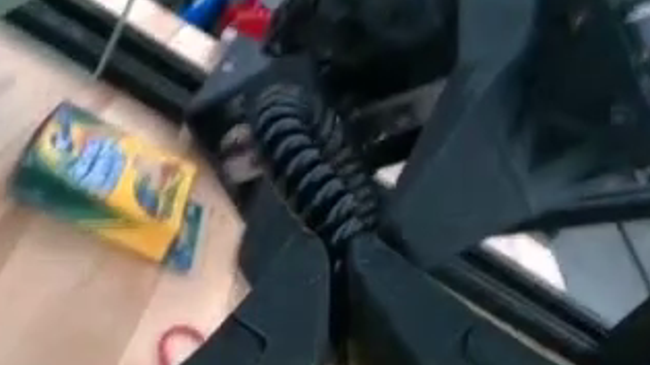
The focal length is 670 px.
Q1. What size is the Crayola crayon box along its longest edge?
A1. ~121 millimetres

